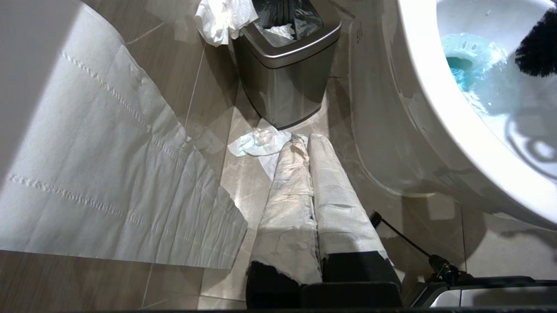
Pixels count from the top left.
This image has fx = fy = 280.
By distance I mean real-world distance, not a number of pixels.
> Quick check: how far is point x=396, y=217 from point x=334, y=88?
~39.9 cm
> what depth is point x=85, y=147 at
~13.0 cm
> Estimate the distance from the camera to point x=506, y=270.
~68.8 cm
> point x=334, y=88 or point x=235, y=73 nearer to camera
Point x=235, y=73
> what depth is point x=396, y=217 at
~72.6 cm
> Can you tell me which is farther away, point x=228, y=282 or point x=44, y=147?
Point x=228, y=282
